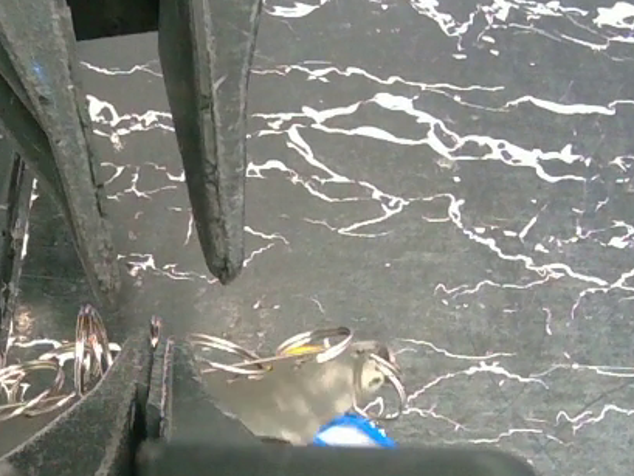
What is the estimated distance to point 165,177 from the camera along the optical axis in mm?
316

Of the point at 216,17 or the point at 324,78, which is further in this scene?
the point at 324,78

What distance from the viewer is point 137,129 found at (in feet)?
1.08

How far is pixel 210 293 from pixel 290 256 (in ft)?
0.14

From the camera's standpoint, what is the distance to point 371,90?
1.261 feet

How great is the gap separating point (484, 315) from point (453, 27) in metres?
0.20

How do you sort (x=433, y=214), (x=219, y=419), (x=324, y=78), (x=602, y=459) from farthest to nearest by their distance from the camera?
(x=324, y=78) > (x=433, y=214) > (x=602, y=459) > (x=219, y=419)

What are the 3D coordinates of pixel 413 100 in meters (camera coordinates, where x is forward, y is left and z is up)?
(0.387, -0.050, 0.075)

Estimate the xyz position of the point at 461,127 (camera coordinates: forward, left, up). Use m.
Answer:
(0.383, -0.074, 0.058)

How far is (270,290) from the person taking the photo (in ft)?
0.96

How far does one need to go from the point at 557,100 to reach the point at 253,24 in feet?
1.04

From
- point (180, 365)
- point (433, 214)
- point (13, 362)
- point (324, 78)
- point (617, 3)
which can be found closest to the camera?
point (180, 365)

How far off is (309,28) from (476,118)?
10.9 cm

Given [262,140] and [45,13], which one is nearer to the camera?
[45,13]

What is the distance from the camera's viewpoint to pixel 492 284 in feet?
1.06

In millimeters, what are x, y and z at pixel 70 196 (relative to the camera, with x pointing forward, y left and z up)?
(127, 48, 8)

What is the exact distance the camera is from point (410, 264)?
0.32 meters

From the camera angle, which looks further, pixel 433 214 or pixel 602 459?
pixel 433 214

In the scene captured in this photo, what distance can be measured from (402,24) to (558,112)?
0.339 feet

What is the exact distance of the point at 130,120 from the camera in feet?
1.09

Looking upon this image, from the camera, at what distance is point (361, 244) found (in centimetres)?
32.0

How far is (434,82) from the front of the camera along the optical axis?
0.40 m
